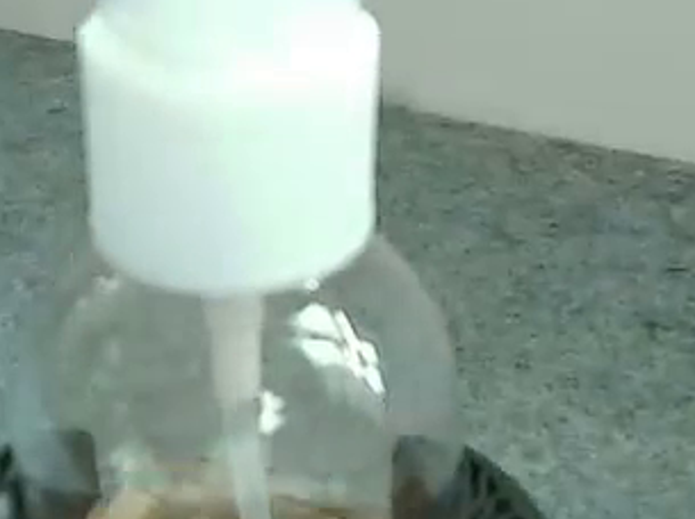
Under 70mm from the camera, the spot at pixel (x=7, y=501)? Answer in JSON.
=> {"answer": false}
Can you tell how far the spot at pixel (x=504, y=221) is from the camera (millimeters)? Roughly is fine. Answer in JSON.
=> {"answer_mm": 266}
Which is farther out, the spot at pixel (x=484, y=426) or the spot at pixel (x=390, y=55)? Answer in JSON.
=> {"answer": "spot at pixel (x=390, y=55)"}
